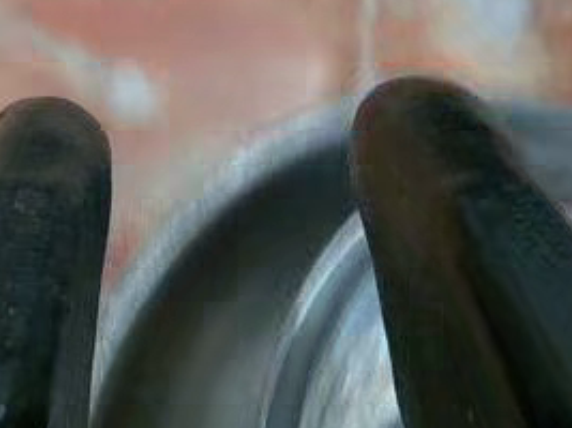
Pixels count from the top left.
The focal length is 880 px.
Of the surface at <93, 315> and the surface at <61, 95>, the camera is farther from the surface at <61, 95>.
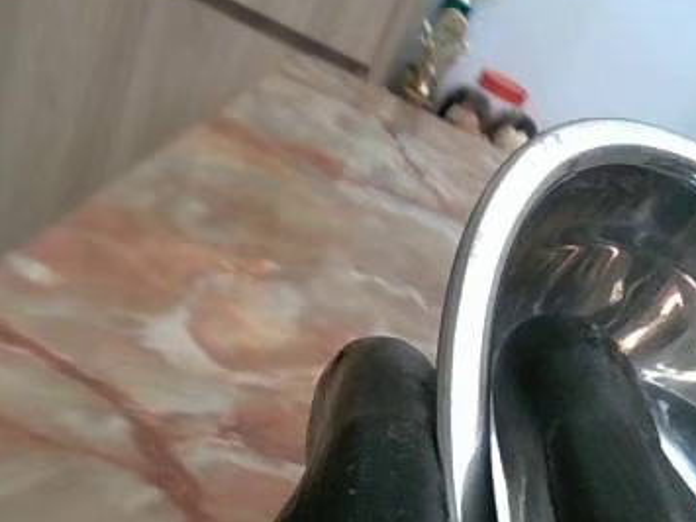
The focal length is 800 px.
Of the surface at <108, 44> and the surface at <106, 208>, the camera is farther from the surface at <108, 44>.
